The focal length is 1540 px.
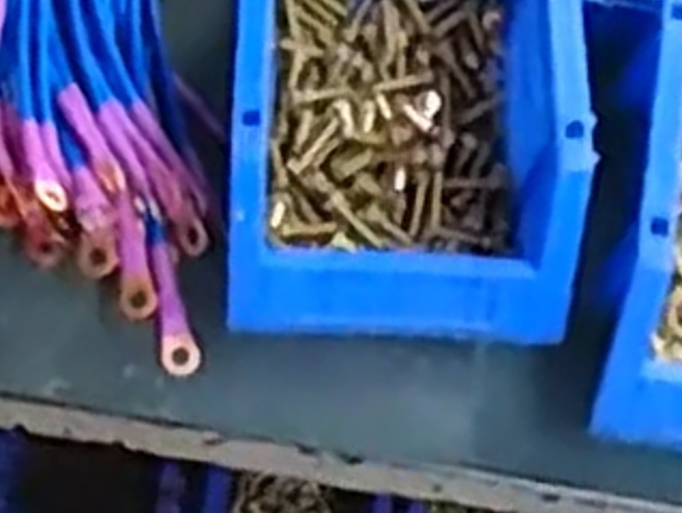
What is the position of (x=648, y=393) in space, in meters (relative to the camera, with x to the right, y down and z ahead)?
(0.092, 0.041, 0.468)

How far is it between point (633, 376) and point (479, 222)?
0.261 ft

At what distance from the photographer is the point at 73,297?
0.501 m

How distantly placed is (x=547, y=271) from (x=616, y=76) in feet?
0.296

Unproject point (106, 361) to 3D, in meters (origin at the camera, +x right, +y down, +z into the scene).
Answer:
(-0.076, 0.034, 0.497)

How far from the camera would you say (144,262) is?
1.628 feet

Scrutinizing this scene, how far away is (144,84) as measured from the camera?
0.514 meters

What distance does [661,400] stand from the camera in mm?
468

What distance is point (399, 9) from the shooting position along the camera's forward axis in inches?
21.57

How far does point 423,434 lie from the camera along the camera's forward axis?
49.9 centimetres

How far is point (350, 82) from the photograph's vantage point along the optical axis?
0.532 metres

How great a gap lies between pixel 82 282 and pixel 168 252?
0.098 feet

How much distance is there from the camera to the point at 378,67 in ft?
1.761

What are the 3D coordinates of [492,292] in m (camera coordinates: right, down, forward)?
(0.047, 0.011, 0.483)

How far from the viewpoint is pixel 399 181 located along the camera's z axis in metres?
0.518
